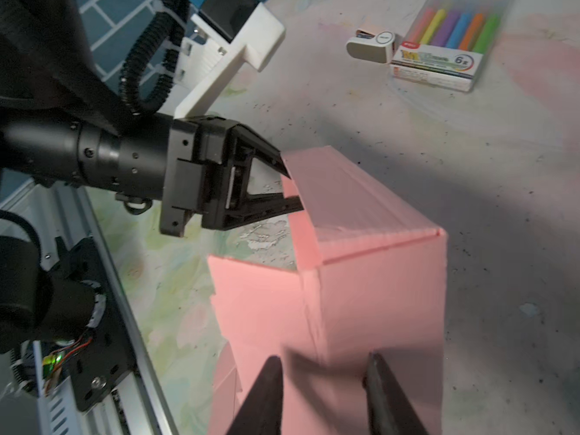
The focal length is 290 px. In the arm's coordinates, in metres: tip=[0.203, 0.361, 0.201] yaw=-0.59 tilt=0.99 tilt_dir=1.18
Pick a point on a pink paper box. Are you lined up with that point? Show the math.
Pink paper box: at (360, 301)
Going straight down, the gripper lands at: (316, 370)
Gap right in the picture ≈ 0.018 m
Gap up in the picture ≈ 0.016 m
Picture right, in the arm's axes = (cos(yaw), sin(yaw)) = (cos(-0.59), sin(-0.59)) = (0.831, -0.556)
Picture up, in the arm's axes = (-sin(yaw), cos(yaw)) = (0.556, 0.831)
Move = gap right × picture right + gap up × picture up = 0.018 × (0.831, -0.556) + 0.016 × (0.556, 0.831) = (0.024, 0.003) m
New position = tip + move = (0.203, 0.361) + (0.024, 0.003) = (0.227, 0.364) m
Distance to move = √(0.024² + 0.003²) = 0.024 m
Lined up (within 0.02 m)? 0.024 ≥ 0.02, so no
